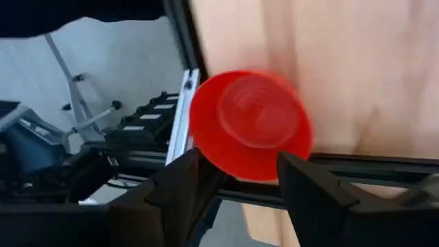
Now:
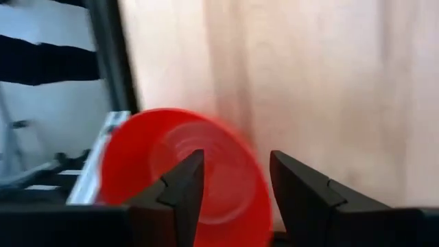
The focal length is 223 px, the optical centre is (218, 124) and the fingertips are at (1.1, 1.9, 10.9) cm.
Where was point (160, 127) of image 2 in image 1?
[224, 85]
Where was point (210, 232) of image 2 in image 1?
[262, 154]
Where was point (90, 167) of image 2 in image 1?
[180, 115]
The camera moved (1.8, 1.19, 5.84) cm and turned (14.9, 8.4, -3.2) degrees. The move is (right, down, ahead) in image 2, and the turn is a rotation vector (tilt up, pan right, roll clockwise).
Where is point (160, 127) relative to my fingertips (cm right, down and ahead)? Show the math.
In image 1: (224, 85)
Lens distortion: small
With the camera's turn undone = (224, 85) rotated by (-14.9, -8.4, 3.2) degrees = (192, 143)
Parallax in x = 192 - 160 = 32 px
Pixels from centre = 192 - 218 = -26 px
Depth = (focal length * move right - pixels from centre * move ahead) / parallax = (223 * 1.8 - (-26) * 5.84) / 32 = (401.4 - (-151.84)) / 32 = 553.24 / 32 = 17.3 cm
Right of the camera = (x - centre x) * depth / focal length = (160 - 218) * 17.3 / 223 = -4.5 cm
Down from the camera = (y - centre y) * depth / focal length = (127 - 124) * 17.3 / 223 = 0.2 cm
From the fingertips = (right, down, depth) - fingertips = (-4.5, 0.2, 17.3) - (1.1, 1.9, 10.9) = (-5.6, -1.7, 6.4) cm
Between the fingers? no
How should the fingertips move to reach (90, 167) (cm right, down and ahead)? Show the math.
In image 1: (180, 115)
Lens distortion: small
With the camera's turn undone = (180, 115) rotated by (-14.9, -8.4, 3.2) degrees = (143, 171)
Parallax in x = 143 - 90 = 53 px
Pixels from centre = 143 - 218 = -75 px
Depth = (focal length * move right - pixels from centre * move ahead) / parallax = (223 * 1.8 - (-75) * 5.84) / 53 = (401.4 - (-438)) / 53 = 839.4 / 53 = 15.8 cm
Right of the camera = (x - centre x) * depth / focal length = (90 - 218) * 15.8 / 223 = -9.1 cm
Down from the camera = (y - centre y) * depth / focal length = (167 - 124) * 15.8 / 223 = 3.0 cm
From the fingertips = (right, down, depth) - fingertips = (-9.1, 3.0, 15.8) - (1.1, 1.9, 10.9) = (-10.2, 1.1, 4.9) cm
Between the fingers? no
